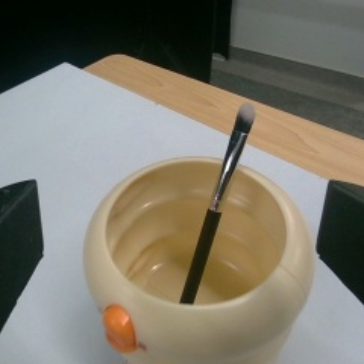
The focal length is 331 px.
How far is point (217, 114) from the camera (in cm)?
40.1
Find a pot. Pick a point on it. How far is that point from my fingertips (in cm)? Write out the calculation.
Where the fingertips would meet: at (174, 200), depth ~ 11.2 cm
Pot: at (252, 303), depth ~ 12.0 cm
Forward = object depth - fingertip depth = 12.0 - 11.2 = 0.8 cm
Right of the fingertips ~ 2.9 cm
Down from the fingertips ~ 3.8 cm
Distance = sqrt(forward**2 + right**2 + down**2) = sqrt(0.8**2 + 2.9**2 + 3.8**2) = 4.8 cm
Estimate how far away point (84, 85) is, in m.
0.445
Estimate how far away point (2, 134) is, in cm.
38.7
